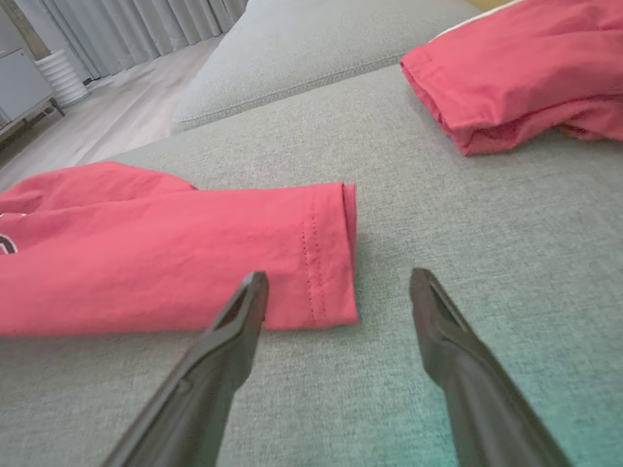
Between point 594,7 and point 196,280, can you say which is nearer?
point 196,280

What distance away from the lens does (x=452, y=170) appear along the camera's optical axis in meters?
0.183

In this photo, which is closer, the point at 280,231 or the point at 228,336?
the point at 228,336

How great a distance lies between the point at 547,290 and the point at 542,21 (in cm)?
18.2

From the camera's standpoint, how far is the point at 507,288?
0.127 metres

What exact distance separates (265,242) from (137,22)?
3.971 metres

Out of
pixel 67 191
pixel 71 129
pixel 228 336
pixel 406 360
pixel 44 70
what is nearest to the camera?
pixel 228 336

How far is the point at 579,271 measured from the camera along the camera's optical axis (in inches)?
4.85

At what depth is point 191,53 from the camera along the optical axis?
304.2cm

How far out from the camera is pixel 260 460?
11.2 cm

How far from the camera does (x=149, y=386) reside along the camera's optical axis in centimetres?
14.4

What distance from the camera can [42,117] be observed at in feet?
9.577

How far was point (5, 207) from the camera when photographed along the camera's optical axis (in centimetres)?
27.9

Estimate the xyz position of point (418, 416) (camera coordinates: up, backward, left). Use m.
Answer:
(-0.059, -0.107, -0.034)

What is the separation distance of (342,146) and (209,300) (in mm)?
138

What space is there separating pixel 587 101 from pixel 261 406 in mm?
195

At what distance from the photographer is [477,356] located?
0.071 m

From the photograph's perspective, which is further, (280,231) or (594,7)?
(594,7)

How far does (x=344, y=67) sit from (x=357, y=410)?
0.506 m

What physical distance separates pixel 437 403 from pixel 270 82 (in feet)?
1.751

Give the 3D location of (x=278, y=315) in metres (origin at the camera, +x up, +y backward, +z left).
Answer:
(-0.033, -0.141, 0.013)

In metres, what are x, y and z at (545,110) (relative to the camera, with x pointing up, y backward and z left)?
(0.060, -0.165, -0.114)

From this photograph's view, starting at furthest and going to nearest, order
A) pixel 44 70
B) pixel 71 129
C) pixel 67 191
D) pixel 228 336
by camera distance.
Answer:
pixel 44 70
pixel 71 129
pixel 67 191
pixel 228 336
